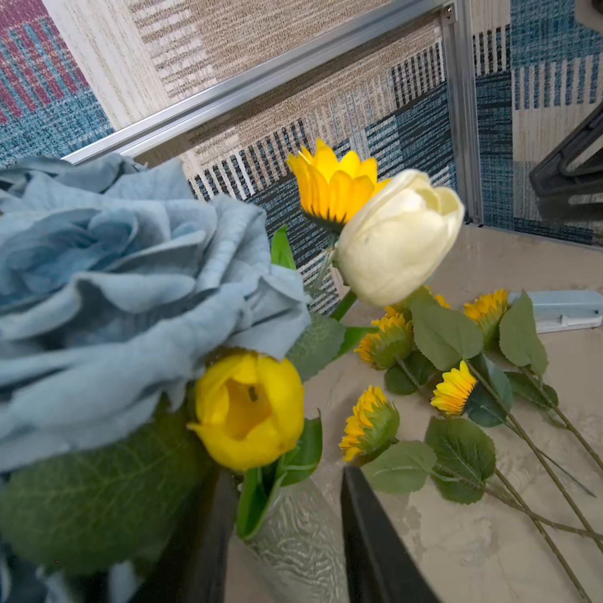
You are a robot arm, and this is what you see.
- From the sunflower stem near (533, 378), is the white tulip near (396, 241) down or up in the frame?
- Up
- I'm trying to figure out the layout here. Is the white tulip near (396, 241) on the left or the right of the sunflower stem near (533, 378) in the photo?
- Left
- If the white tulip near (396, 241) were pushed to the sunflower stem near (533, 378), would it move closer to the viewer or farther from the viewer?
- Farther
